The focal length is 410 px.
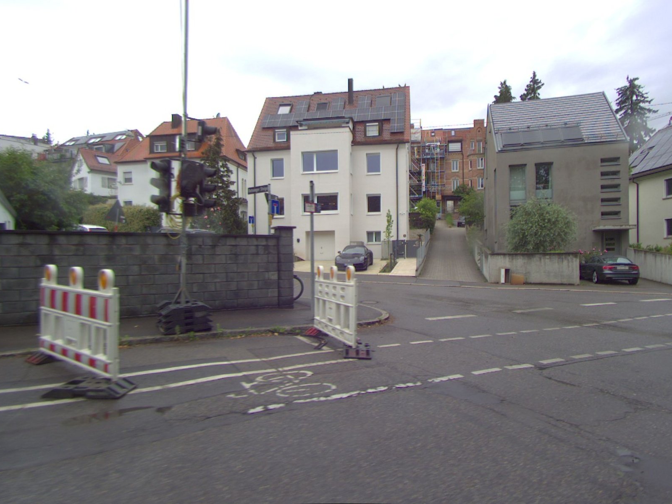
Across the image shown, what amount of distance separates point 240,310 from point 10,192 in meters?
10.0

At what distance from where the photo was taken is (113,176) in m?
52.7

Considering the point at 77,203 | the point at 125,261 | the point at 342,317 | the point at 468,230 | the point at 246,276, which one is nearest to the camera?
the point at 342,317

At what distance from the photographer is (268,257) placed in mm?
10063

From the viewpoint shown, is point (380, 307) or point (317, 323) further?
point (380, 307)

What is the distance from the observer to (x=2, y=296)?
7698 millimetres

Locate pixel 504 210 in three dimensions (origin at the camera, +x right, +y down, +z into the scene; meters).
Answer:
(11.44, -2.70, 27.77)

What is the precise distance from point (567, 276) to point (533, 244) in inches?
157

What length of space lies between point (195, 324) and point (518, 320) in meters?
6.92

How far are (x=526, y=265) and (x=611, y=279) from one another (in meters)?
4.36

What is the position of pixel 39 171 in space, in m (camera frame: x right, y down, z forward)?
(-9.84, -2.56, 14.07)

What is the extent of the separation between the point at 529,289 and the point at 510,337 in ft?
29.9

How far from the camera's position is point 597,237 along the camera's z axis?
85.6 feet

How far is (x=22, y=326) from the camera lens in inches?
296

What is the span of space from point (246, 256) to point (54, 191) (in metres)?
9.22

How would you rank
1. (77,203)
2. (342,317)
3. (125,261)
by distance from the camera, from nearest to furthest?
(342,317), (125,261), (77,203)

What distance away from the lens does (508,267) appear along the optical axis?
2042 centimetres

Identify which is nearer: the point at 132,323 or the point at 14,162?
the point at 132,323

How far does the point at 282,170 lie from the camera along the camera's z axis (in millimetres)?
33042

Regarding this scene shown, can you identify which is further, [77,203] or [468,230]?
[468,230]

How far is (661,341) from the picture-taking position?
7219 mm

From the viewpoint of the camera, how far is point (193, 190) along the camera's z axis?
24.3 feet

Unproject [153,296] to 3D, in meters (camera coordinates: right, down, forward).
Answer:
(-3.85, 0.90, 8.88)
